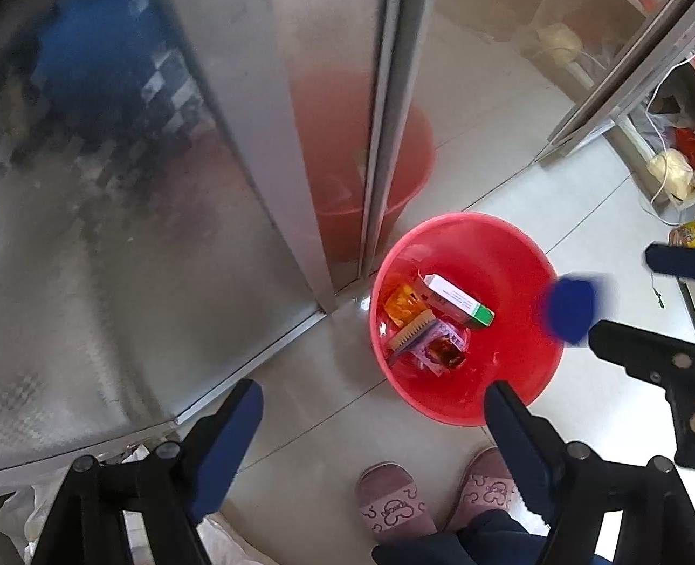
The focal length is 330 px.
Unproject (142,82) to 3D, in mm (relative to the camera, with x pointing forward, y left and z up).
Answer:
(54, 48, 46)

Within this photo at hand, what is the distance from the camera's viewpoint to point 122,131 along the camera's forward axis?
6.1 centimetres

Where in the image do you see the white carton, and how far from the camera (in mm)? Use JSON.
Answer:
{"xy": [460, 301], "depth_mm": 417}

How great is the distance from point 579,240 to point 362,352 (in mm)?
500

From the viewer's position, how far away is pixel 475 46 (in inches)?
4.83

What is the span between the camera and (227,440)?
0.269 feet

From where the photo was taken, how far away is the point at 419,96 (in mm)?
147

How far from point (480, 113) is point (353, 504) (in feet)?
1.85

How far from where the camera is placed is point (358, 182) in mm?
198

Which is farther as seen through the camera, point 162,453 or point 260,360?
point 260,360

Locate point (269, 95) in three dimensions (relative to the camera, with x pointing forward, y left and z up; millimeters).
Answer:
(79, 22, 52)

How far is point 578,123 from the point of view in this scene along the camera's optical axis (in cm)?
43.8

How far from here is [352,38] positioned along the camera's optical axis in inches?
3.42

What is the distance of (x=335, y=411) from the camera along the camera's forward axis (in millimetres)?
494

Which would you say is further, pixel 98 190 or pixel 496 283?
pixel 496 283

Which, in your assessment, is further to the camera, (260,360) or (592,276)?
(592,276)

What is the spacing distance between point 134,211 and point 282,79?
6.2 cm

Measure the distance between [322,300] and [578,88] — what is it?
0.40 m
